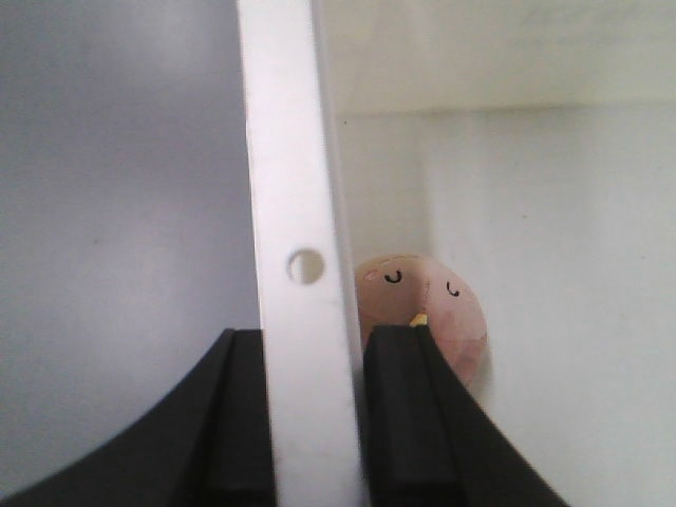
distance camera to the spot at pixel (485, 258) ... 31 cm
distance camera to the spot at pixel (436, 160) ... 40 cm
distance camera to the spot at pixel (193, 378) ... 9 cm
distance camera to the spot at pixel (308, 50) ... 10 cm
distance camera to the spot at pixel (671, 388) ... 28 cm
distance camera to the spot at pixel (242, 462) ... 8 cm
